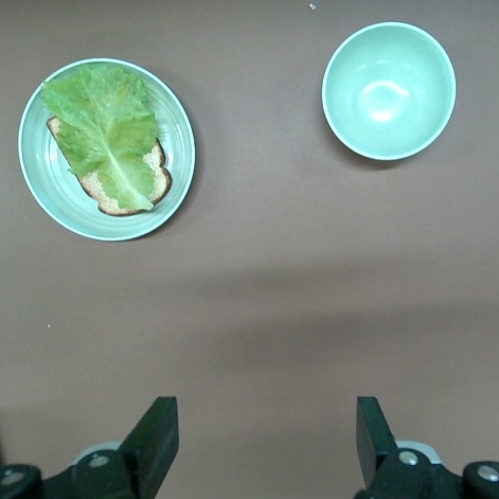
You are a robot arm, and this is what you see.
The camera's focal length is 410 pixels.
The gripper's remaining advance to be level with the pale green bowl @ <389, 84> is 0.31 meters.
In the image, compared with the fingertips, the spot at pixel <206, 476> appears lower.
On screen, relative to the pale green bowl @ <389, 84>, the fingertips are lower.
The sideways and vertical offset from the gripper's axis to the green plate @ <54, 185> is 0.27 meters left and 0.12 meters up.
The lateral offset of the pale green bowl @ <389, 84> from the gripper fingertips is 0.12 meters right.
